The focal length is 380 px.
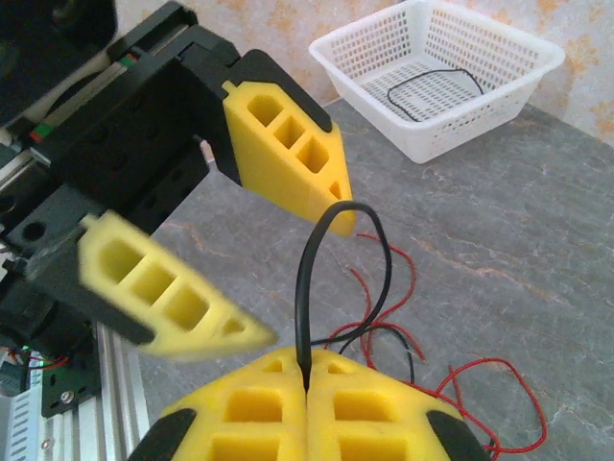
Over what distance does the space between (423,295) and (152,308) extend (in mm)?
387

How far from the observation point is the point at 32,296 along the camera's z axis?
417 mm

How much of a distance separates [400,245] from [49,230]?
0.43 meters

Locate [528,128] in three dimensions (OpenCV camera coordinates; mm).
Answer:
(338, -154, 579)

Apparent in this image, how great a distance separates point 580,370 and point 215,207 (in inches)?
20.56

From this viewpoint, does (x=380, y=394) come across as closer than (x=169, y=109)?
Yes

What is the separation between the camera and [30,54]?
8.7 centimetres

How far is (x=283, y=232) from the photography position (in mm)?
553

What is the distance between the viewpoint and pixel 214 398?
6.7 centimetres

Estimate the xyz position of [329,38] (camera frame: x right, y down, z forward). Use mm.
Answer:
(35, -349, 691)

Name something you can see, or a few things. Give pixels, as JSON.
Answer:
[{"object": "black cable", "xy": [305, 279]}]

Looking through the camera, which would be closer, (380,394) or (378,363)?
(380,394)

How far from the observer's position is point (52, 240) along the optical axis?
0.336 feet

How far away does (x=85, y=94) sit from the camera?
0.12 meters

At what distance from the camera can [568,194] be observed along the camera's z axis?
19.16 inches

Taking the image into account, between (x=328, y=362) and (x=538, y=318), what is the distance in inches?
15.83

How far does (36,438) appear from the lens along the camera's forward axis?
43.6cm

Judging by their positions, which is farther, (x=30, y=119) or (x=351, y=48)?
(x=351, y=48)
